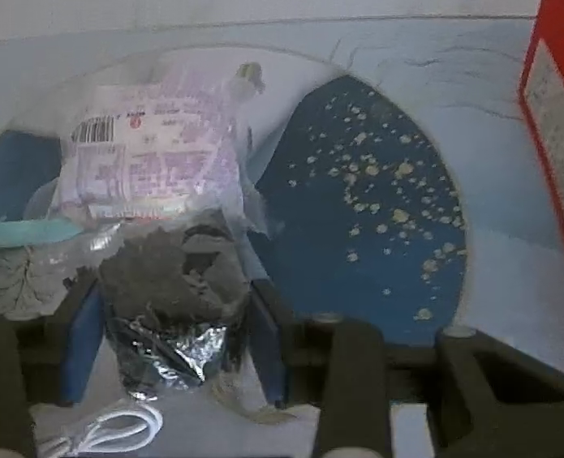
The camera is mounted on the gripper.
Of point x=42, y=331 and point x=536, y=295, the camera is closer to point x=42, y=331.
Relative to the camera, point x=384, y=293 sits at a depth of 9.8 inches.
Point x=119, y=150 appears at a camera distance of 9.5 inches.
The z-distance from the camera to point x=147, y=310 is 5.2 inches.
As for point x=101, y=93 and point x=282, y=331, the farther away is point x=101, y=93.
